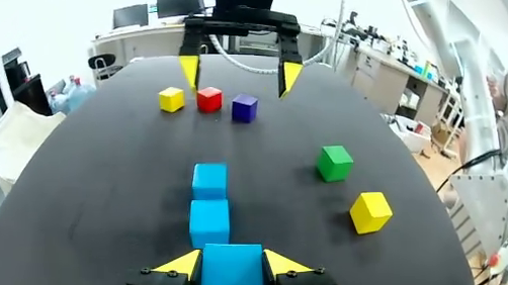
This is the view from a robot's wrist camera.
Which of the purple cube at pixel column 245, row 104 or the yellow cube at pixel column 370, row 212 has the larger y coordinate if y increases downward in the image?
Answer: the yellow cube
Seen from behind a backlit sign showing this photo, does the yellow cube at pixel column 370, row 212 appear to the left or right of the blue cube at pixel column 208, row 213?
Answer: left
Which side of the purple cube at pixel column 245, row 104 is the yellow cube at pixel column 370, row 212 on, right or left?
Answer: right
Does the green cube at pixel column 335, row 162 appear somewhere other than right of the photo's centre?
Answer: no
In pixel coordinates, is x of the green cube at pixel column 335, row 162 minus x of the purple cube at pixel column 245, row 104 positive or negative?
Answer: positive
